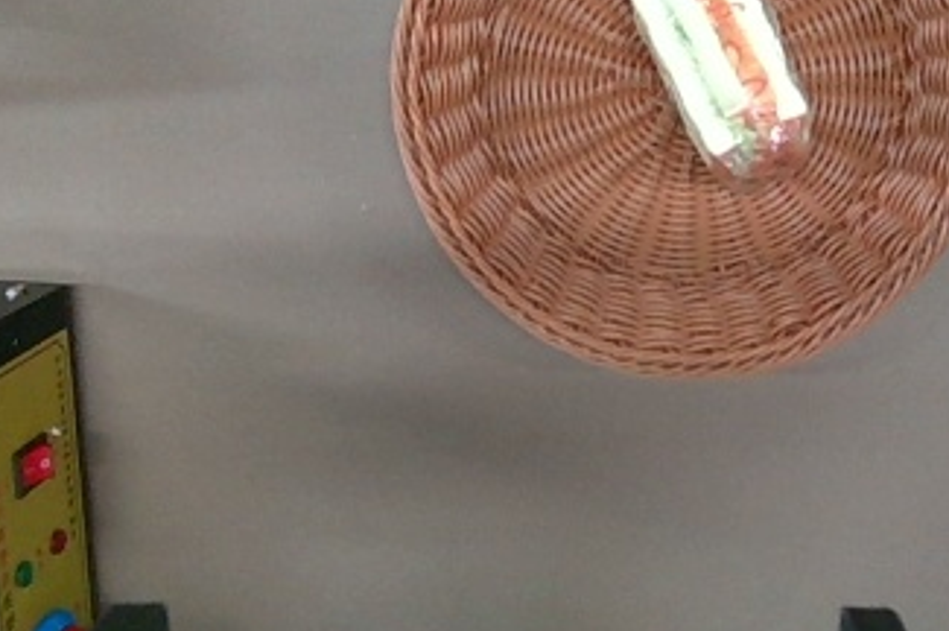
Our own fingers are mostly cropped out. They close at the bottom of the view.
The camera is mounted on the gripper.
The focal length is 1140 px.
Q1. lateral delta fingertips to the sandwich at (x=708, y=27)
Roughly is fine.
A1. Right by 6 cm.

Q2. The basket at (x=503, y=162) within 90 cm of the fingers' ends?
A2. Yes.

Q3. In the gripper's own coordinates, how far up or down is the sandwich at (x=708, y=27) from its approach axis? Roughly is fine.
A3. Up by 10 cm.

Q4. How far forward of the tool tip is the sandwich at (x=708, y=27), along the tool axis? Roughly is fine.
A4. 35 cm.

